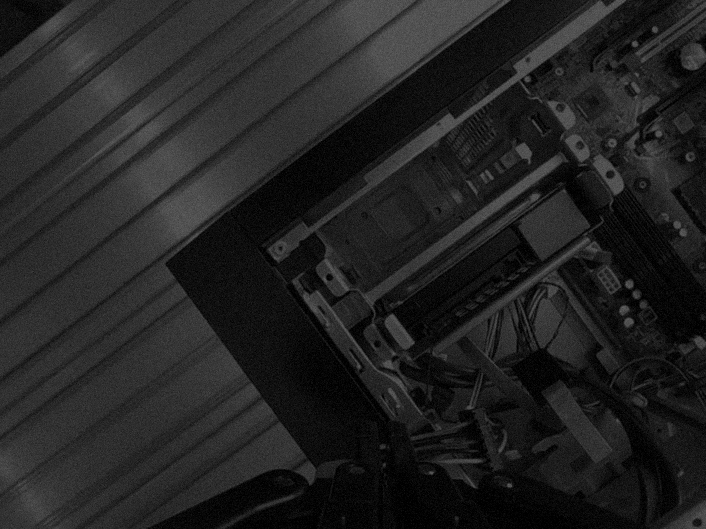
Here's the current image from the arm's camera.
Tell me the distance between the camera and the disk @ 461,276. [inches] 7.7
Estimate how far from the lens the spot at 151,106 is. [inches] 14.0
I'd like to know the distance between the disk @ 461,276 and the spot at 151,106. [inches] 11.8
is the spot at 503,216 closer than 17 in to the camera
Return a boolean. True
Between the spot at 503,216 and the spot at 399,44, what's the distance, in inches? 8.6
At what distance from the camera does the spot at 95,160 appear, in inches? 14.1
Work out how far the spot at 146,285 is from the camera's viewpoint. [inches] 14.3
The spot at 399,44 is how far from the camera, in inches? 13.7
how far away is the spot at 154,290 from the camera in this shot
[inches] 14.3
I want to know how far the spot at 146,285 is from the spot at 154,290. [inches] 0.3
